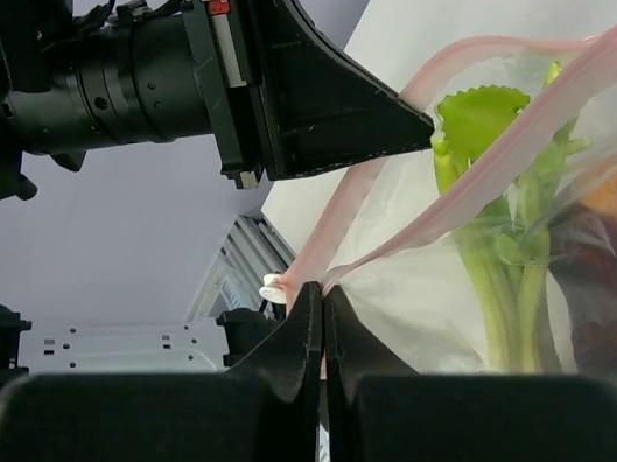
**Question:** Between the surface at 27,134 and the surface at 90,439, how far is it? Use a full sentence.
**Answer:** Measured in 3D, the distance from the surface at 90,439 to the surface at 27,134 is 23.0 centimetres.

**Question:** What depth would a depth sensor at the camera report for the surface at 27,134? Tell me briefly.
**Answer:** The depth at the surface at 27,134 is 22.0 centimetres.

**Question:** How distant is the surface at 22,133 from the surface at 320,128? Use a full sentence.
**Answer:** In the real scene, the surface at 320,128 and the surface at 22,133 are separated by 14.1 centimetres, point to point.

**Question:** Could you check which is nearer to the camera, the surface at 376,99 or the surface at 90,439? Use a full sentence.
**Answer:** The nearer to the camera, of the surface at 376,99 and the surface at 90,439, is the surface at 90,439.

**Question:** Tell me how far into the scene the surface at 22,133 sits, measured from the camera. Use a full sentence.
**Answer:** The range from the camera to the surface at 22,133 is 22.0 centimetres.

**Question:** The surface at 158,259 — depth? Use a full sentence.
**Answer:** The picture puts the surface at 158,259 at a depth of 79.8 centimetres.

